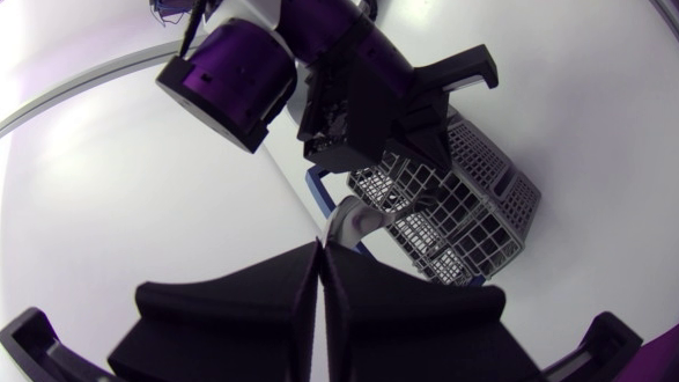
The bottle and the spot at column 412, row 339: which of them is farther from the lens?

Not in this picture.

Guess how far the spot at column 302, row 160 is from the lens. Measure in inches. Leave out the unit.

27.8

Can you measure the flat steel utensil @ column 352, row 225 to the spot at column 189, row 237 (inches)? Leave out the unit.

27.4

